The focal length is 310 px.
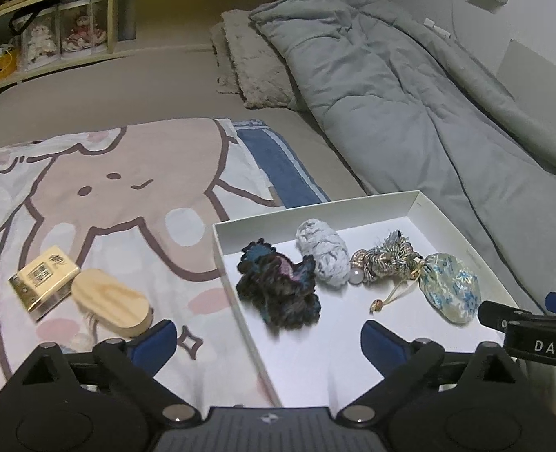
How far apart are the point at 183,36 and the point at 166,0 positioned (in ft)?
0.607

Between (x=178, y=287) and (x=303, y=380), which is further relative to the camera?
(x=178, y=287)

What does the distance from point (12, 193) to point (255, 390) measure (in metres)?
0.451

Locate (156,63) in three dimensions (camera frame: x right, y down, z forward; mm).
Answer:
(-356, -495, 770)

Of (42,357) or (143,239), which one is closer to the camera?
(42,357)

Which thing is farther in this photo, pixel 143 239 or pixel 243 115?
pixel 243 115

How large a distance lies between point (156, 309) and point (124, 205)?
0.162m

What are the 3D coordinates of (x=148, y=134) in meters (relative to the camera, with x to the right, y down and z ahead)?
(-0.218, -0.159, 0.470)

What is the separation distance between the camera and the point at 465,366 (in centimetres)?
7.4

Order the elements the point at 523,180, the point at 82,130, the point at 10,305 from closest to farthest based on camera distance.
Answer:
the point at 10,305
the point at 523,180
the point at 82,130

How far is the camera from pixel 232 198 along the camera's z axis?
1.305ft

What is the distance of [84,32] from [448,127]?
109.4 cm

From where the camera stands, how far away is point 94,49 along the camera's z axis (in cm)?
76.6

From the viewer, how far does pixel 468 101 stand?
57.4 cm

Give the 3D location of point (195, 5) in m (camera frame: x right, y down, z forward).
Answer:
(-0.316, -0.891, 0.946)

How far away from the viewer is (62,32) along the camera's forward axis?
69.3 cm

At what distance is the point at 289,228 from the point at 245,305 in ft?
0.346

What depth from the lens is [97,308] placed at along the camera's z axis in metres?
0.242

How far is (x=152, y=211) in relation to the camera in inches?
14.30

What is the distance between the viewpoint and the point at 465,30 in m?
0.714

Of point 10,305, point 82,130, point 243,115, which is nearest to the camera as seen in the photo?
point 10,305

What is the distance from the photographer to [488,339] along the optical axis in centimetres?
30.5

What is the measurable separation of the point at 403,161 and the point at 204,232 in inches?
12.67
